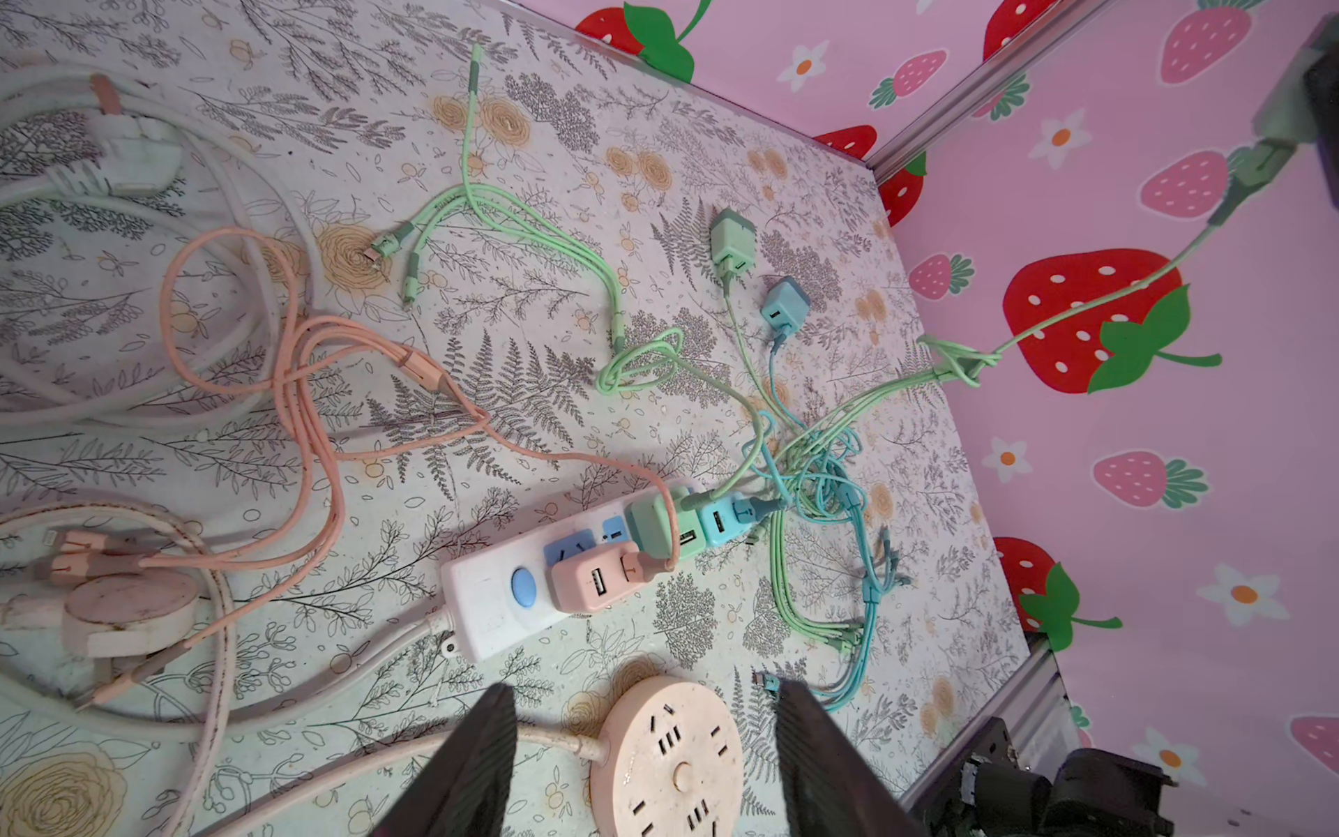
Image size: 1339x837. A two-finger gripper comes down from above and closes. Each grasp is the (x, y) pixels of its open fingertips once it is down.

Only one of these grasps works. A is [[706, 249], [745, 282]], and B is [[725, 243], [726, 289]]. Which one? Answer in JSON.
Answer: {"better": "A", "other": "too_narrow"}

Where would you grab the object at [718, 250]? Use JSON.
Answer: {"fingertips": [[705, 255], [749, 277]]}

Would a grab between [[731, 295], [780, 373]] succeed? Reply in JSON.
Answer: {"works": false, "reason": "off_balance"}

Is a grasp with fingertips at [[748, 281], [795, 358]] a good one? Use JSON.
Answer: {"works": true}

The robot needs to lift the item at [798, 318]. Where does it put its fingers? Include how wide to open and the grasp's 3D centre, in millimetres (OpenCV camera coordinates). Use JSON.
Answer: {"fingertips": [[753, 292], [801, 333]], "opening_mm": 74, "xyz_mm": [137, -125, 501]}

